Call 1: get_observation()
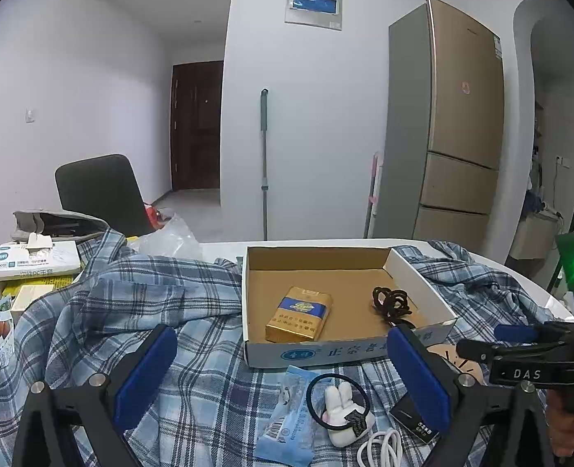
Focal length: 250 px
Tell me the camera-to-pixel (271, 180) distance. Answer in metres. approximately 1.398 meters
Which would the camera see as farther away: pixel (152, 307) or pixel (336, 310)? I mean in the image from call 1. pixel (336, 310)
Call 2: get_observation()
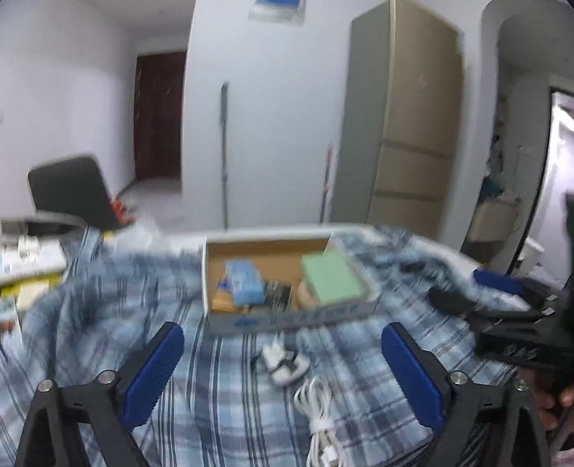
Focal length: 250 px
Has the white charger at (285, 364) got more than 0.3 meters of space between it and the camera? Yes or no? no
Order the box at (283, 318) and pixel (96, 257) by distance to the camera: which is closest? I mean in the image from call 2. the box at (283, 318)
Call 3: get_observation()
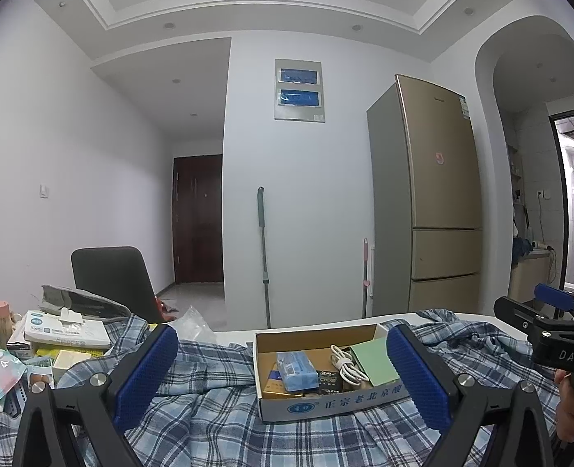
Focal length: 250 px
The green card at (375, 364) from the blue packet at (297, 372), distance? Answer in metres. approximately 0.116 meters
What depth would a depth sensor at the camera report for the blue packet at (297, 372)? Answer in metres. approximately 0.279 meters
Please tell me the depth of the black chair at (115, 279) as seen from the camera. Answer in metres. approximately 0.796 meters
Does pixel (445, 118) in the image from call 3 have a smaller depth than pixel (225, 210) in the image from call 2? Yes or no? yes
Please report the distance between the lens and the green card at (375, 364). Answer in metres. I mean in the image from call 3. approximately 0.305 meters
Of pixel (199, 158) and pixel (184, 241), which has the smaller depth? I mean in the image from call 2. pixel (184, 241)
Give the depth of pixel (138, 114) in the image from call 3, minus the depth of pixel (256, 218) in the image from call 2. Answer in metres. 0.884 meters
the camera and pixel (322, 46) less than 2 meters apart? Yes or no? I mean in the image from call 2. yes
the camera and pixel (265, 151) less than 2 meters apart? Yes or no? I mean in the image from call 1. yes
